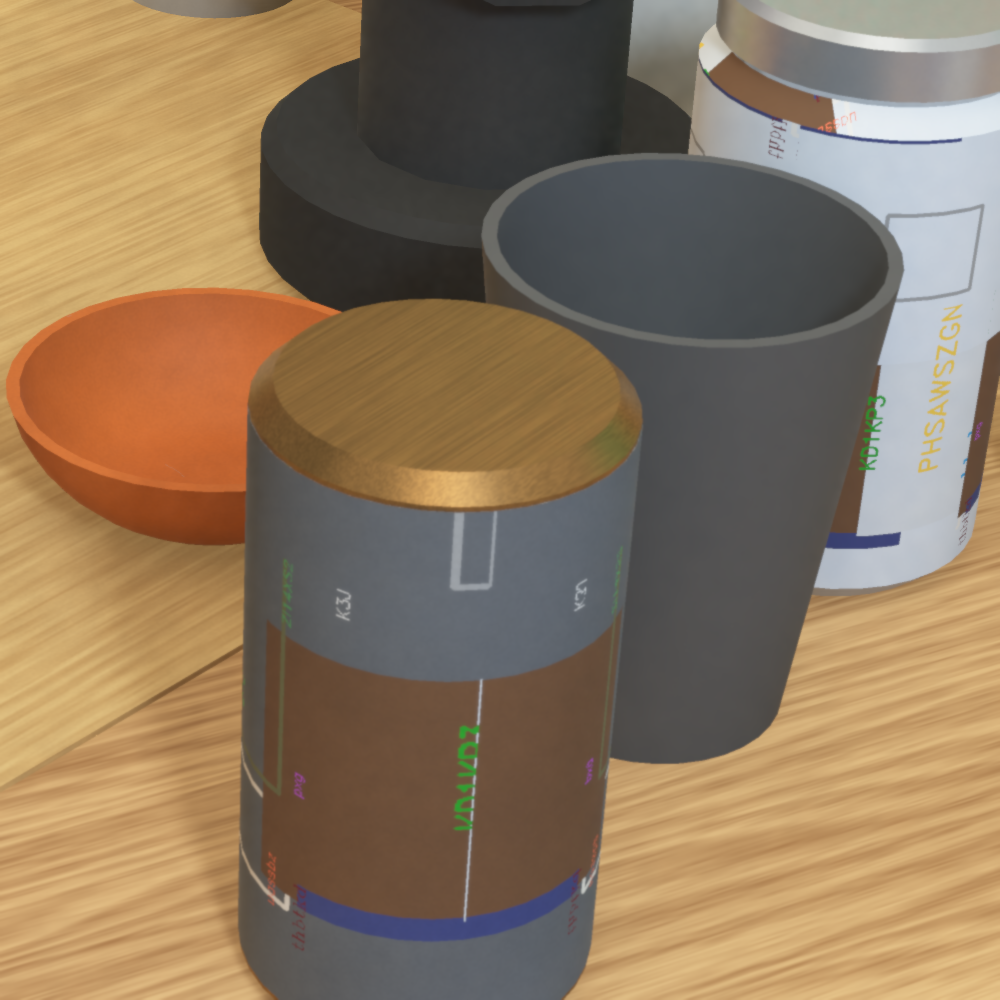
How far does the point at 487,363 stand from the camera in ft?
1.663

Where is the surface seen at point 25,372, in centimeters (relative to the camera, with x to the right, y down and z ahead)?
(-10.7, -2.9, 68.0)

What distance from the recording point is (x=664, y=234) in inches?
24.66

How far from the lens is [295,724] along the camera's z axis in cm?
50.8

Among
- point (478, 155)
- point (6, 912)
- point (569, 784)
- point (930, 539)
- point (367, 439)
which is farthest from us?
point (478, 155)

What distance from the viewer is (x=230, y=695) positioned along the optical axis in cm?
62.9

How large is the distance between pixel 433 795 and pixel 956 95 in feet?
0.649

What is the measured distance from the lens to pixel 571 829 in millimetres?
525

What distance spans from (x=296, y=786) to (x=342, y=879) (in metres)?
0.018

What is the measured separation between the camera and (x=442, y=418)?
0.490m

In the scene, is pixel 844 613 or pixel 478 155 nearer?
pixel 844 613

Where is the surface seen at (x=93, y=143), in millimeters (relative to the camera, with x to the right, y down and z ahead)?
(-115, -100, 847)

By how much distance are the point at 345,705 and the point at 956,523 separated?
0.219 metres

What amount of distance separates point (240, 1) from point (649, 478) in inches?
15.73

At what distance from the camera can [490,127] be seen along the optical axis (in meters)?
0.749

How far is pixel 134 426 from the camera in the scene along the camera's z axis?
705 mm
